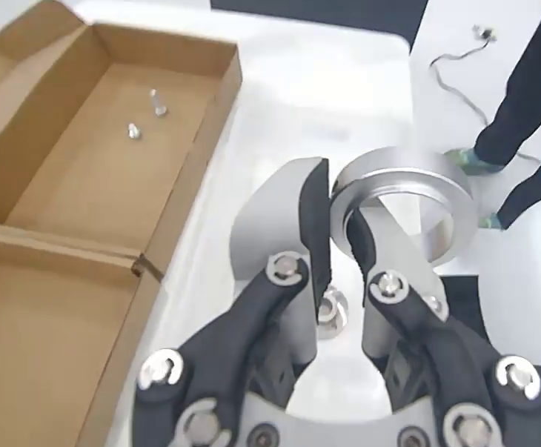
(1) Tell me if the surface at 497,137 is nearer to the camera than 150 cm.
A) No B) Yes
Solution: B)
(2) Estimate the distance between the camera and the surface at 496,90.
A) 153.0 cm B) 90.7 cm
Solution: A)
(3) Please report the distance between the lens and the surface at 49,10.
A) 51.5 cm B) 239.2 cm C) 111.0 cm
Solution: A)
